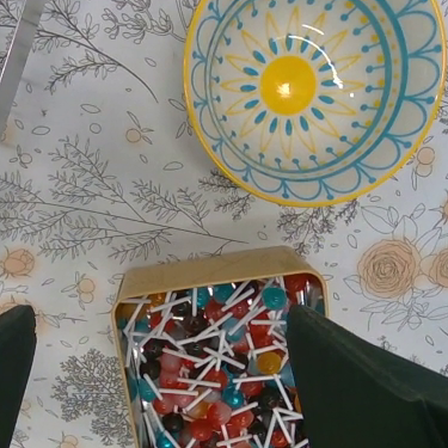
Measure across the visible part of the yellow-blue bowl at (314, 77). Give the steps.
Actual size: about 11.9 cm
Edges: (185, 84), (442, 84)
Size in the image = 442 - 185 = 257 px
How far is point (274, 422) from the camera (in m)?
0.30
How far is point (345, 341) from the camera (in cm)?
10.9
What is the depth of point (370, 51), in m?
0.24
